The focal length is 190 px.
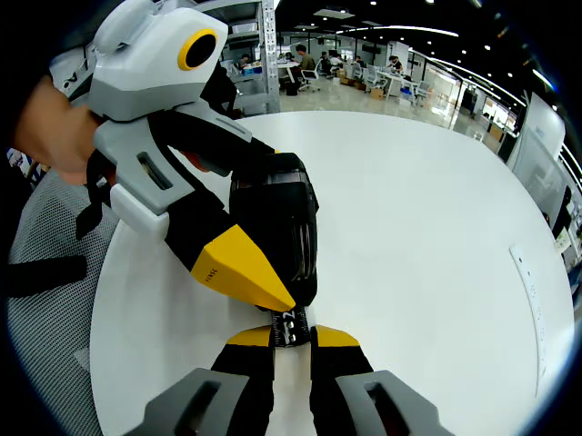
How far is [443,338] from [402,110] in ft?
14.046

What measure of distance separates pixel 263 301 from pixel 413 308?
0.129 meters

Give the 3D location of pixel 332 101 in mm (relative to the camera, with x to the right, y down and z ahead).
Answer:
(712, -2403, 2916)

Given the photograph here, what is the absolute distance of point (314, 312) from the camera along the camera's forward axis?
0.137 meters

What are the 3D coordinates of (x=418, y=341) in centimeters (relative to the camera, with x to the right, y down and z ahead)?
(10.2, 9.0, 11.3)

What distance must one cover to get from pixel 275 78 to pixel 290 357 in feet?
3.149

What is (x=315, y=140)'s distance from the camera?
0.300m

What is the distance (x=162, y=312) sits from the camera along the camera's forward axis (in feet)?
0.432

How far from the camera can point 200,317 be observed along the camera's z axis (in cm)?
13.3

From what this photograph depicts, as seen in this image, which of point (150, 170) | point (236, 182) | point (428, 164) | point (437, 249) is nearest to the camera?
point (150, 170)

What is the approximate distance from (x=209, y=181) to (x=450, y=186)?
0.373m

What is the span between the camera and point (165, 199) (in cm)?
6.5

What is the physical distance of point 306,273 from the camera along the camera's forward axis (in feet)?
0.362

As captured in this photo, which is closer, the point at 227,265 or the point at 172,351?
the point at 227,265

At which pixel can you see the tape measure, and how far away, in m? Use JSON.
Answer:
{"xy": [277, 213], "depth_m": 0.099}

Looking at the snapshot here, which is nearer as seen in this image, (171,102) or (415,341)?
(171,102)

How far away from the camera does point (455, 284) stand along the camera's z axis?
0.138 meters

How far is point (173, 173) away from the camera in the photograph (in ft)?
0.243
